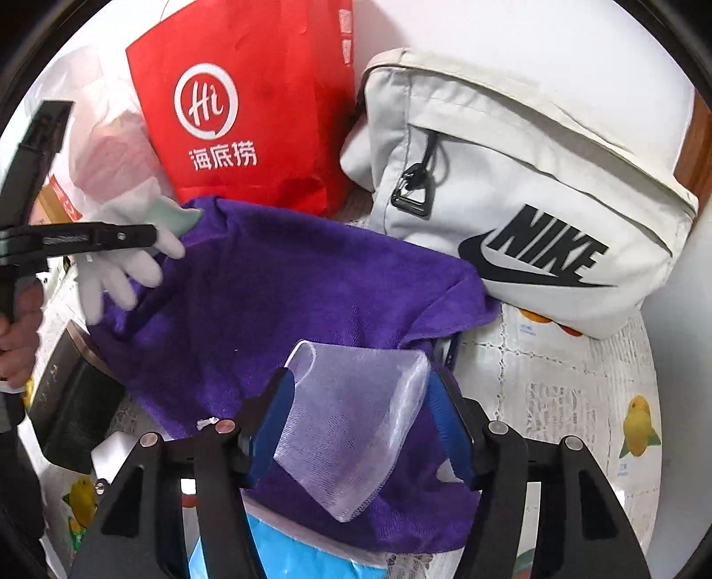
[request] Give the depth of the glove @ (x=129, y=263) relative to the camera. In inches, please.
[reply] Approximately 6.5 in.
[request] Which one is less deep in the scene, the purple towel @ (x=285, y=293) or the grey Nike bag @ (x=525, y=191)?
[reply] The grey Nike bag.
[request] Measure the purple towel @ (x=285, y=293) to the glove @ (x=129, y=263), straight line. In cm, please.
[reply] Approximately 14.5 cm.
